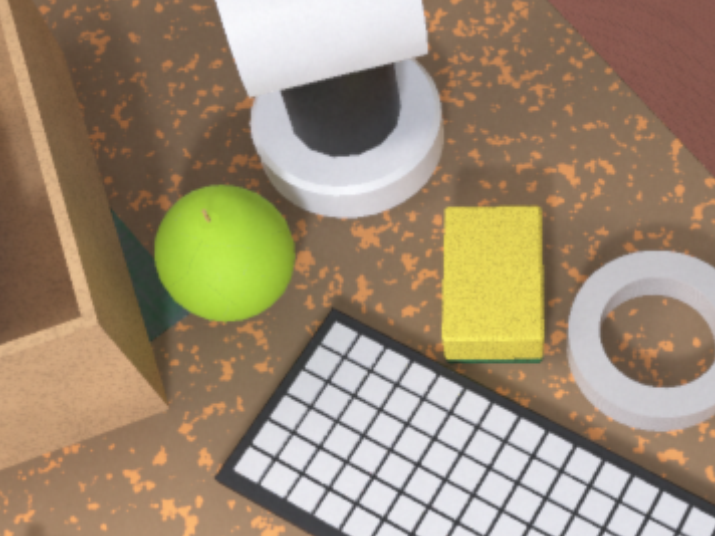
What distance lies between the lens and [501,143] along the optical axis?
2.407 ft

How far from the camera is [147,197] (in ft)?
2.460

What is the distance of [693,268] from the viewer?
64.0 cm

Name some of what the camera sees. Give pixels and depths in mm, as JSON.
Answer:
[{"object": "keyboard", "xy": [499, 516], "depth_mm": 590}, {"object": "sponge", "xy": [493, 286], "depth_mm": 639}]

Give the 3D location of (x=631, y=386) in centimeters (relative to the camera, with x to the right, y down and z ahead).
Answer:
(16.4, 7.0, 60.7)

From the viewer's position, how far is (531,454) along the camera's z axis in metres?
0.606

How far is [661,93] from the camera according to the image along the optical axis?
1849mm

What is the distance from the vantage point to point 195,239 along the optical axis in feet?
2.083

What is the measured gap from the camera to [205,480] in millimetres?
642

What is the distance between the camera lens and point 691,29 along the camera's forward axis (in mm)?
1909
